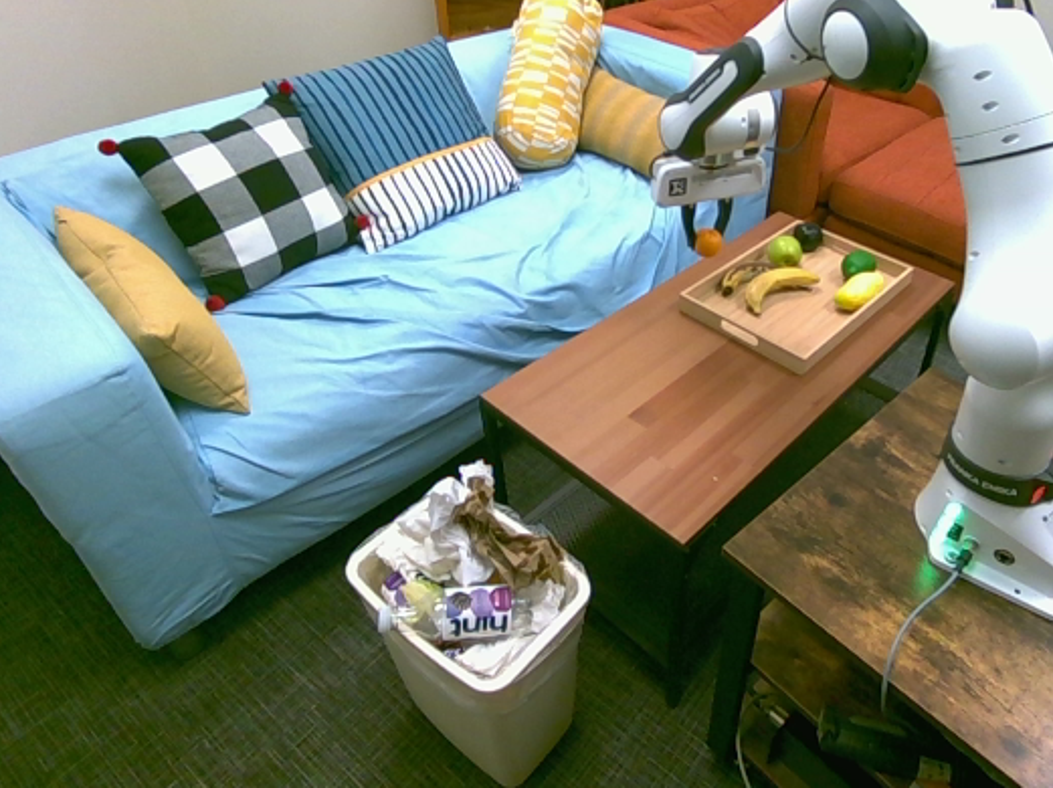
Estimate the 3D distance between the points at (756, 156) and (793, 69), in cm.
34.2
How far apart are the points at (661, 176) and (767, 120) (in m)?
0.209
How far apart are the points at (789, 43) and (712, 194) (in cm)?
41.4
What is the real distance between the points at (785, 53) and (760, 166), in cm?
38.2
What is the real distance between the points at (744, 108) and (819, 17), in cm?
25.5
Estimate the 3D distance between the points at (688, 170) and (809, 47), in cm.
39.0
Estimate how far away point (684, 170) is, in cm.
130.9
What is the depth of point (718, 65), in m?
1.044
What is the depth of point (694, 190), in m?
1.337
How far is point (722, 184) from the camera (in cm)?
134.8
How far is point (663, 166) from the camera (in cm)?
130.5
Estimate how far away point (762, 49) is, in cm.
98.8
